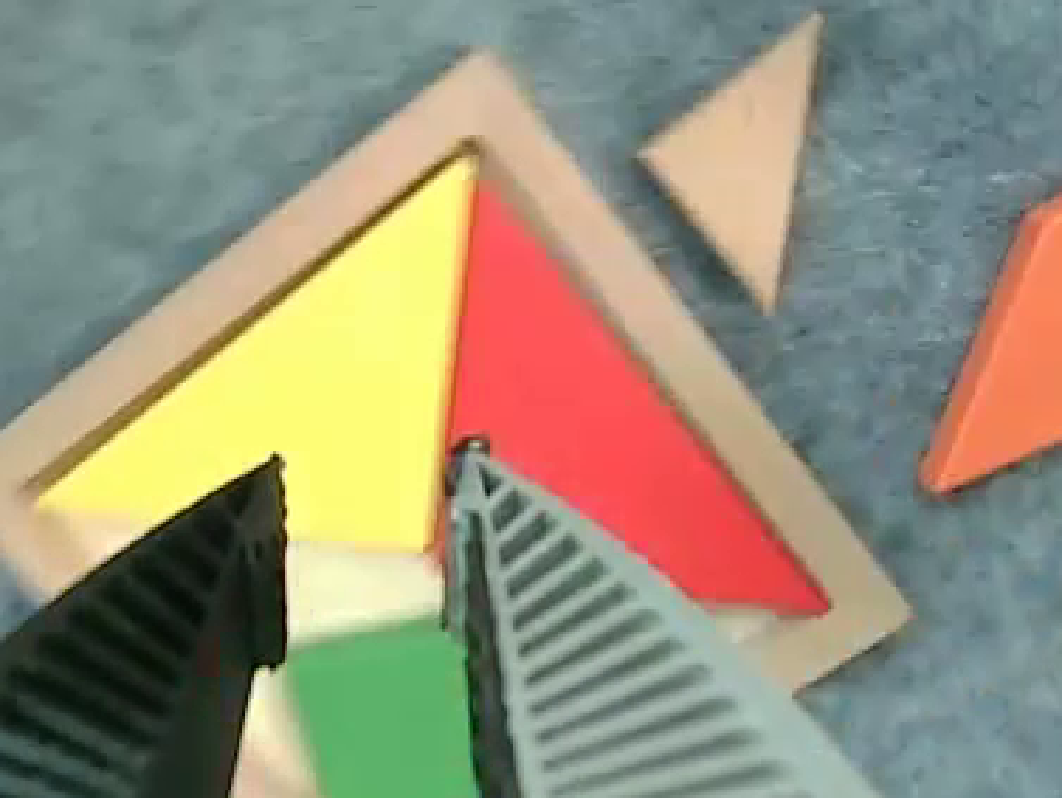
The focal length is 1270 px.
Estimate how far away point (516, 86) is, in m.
0.206
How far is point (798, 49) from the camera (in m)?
0.194
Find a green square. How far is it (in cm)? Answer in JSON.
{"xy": [376, 695], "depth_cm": 22.4}
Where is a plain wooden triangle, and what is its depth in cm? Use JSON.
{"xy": [728, 159], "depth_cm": 19.9}
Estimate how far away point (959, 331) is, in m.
0.211
